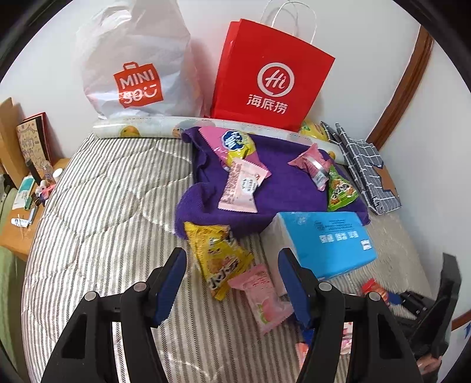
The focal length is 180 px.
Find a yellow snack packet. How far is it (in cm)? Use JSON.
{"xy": [221, 259], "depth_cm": 16.4}
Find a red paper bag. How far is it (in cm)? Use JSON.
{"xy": [272, 75], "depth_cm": 30.8}
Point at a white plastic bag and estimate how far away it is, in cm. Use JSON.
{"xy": [136, 63], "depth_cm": 20.5}
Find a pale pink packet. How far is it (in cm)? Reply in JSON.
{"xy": [270, 311], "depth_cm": 15.1}
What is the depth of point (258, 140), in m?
0.36
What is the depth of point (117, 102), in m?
0.26
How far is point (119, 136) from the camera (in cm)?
29.2
